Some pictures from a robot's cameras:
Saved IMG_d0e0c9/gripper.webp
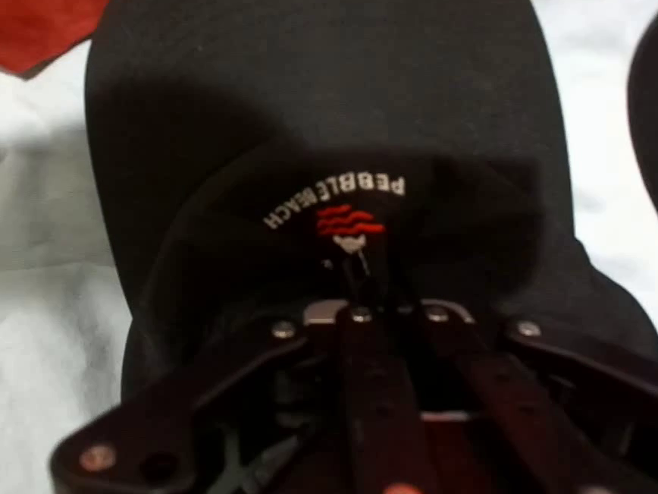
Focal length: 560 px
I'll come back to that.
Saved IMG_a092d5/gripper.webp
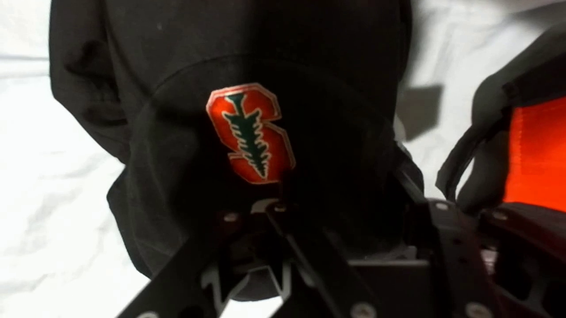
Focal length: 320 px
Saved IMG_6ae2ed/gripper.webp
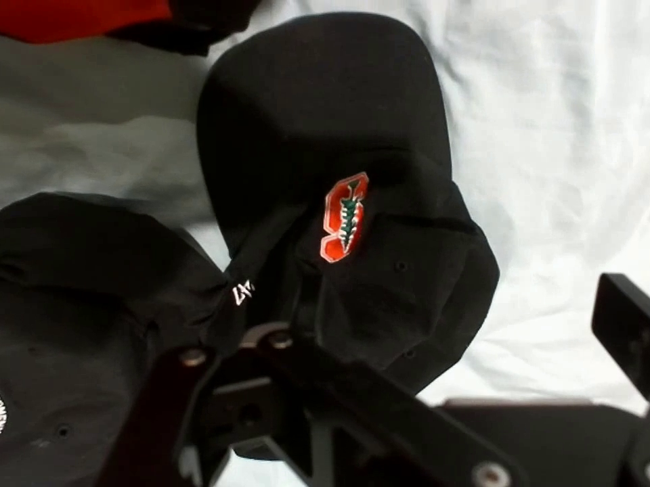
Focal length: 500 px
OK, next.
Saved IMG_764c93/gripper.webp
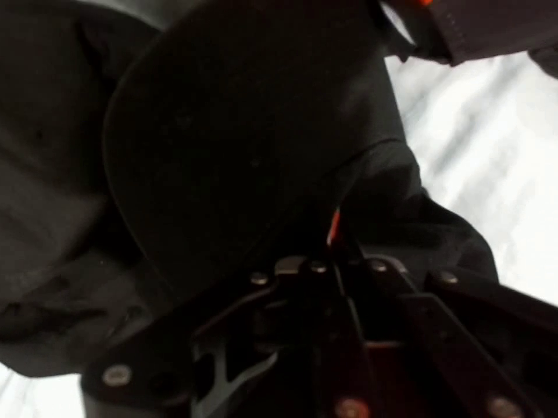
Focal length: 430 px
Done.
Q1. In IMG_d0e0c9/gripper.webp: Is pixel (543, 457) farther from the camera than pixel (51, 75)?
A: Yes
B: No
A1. B

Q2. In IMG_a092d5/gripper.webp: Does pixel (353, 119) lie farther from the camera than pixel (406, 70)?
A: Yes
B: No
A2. B

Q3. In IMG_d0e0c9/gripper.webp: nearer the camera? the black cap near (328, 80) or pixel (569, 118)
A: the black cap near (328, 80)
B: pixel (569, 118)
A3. A

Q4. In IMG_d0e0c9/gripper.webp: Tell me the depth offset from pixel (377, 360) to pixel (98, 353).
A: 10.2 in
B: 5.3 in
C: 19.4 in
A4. B

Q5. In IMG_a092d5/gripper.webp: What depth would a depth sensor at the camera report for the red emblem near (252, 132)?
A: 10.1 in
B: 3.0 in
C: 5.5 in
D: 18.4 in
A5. C

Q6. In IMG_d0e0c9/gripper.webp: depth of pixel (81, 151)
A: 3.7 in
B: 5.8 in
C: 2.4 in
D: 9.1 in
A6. D

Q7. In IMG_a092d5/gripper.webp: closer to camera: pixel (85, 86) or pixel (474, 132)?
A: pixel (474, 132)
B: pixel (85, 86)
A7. B

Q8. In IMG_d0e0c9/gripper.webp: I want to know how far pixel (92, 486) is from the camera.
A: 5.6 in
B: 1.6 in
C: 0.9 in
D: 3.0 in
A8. D

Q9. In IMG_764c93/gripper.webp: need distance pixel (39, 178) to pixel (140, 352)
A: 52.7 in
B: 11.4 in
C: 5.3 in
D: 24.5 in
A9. C

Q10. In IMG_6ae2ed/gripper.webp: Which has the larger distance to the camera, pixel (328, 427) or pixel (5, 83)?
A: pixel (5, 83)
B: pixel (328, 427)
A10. A

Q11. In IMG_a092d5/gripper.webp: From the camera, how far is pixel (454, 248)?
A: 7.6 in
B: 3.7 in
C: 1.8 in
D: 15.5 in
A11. B

